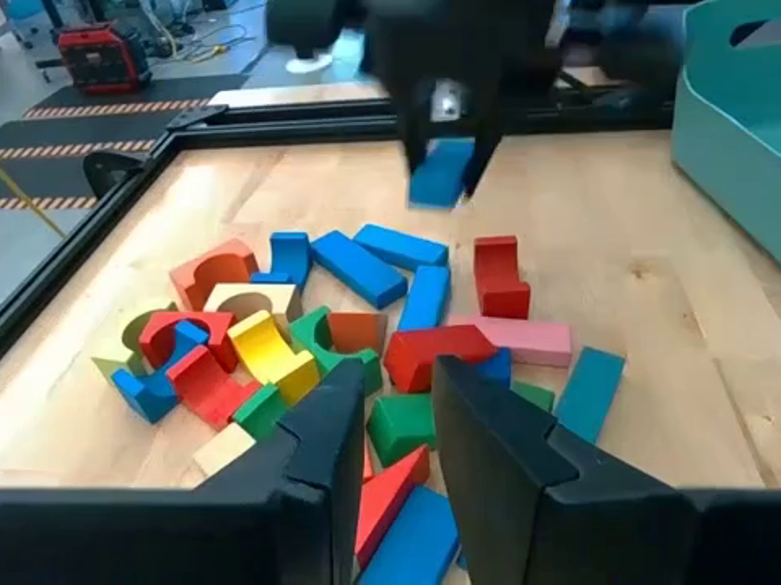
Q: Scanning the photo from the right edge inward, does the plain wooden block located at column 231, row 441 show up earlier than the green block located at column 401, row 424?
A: No.
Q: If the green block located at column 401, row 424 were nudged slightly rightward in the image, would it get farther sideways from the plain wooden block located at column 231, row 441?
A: Yes.
